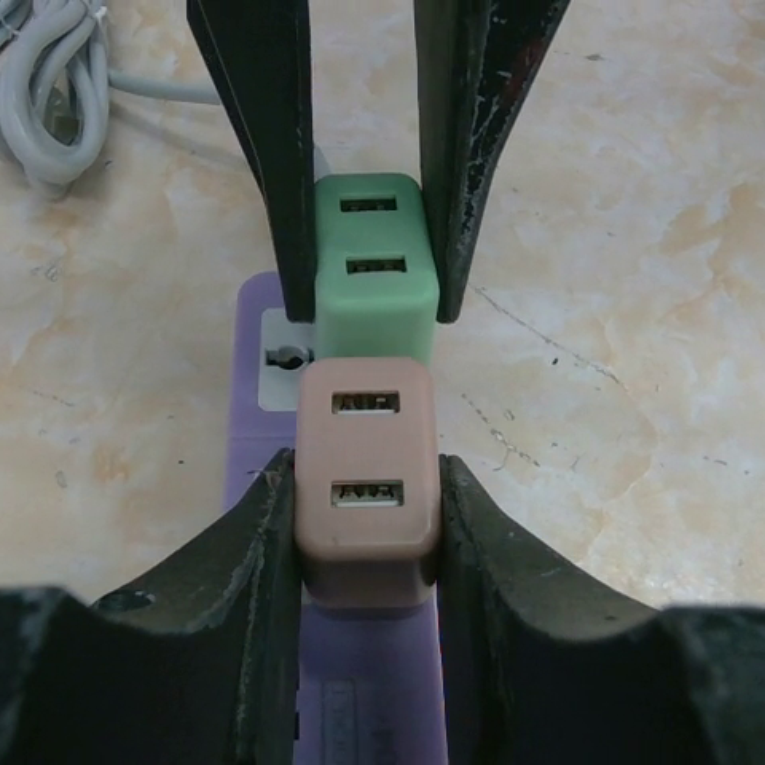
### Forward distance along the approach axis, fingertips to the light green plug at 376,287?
Around 2.3 cm.

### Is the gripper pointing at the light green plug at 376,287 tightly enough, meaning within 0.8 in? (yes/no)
No.

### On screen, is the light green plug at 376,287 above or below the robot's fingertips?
Above.

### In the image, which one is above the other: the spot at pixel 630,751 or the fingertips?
The fingertips.

